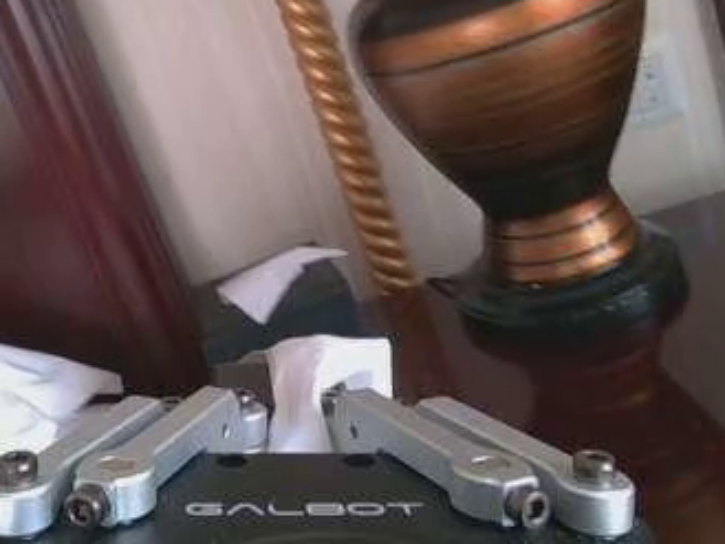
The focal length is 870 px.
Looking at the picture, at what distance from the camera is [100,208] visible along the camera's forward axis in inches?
33.10

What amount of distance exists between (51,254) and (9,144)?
122 mm

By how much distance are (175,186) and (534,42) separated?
495 mm

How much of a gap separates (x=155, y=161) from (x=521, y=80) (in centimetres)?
47.7

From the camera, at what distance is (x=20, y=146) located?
0.798 metres

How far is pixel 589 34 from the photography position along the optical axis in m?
0.591

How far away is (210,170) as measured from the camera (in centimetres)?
94.6

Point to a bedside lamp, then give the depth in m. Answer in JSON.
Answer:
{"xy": [507, 42], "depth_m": 0.582}

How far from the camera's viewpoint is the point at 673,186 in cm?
99.5

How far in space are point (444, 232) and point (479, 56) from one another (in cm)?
41.9

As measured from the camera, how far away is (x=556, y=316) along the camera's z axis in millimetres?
728

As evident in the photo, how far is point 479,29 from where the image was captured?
579 mm

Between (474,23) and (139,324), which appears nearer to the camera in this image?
(474,23)

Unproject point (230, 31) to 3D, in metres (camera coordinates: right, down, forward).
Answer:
(-0.138, -0.252, 0.880)

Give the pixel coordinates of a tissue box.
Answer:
[298, 309]

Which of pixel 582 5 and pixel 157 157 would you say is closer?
pixel 582 5

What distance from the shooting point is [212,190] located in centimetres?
95.5

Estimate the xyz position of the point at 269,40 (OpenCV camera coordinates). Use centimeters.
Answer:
(-9.6, -24.3, 88.5)

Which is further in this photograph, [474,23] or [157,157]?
[157,157]
